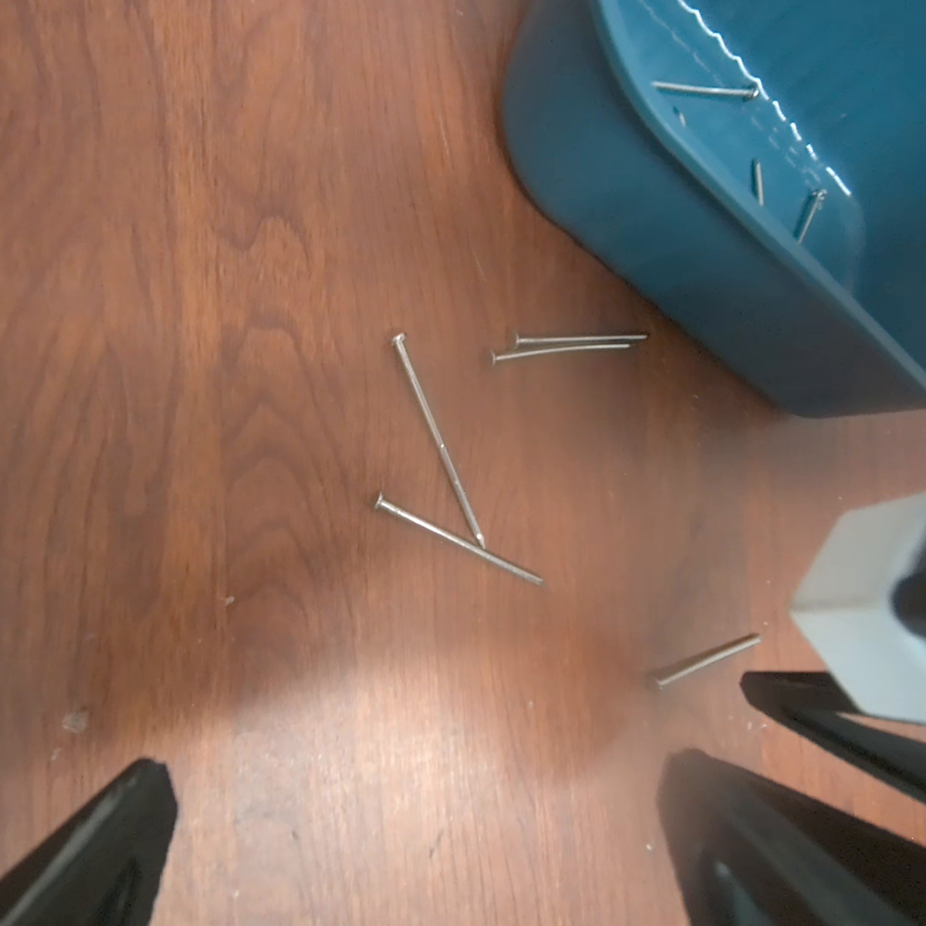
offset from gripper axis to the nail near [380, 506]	left 14 mm, then up 2 mm
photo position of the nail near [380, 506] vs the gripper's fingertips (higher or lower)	higher
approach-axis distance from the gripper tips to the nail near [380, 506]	83 mm
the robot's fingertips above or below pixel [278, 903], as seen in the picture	above
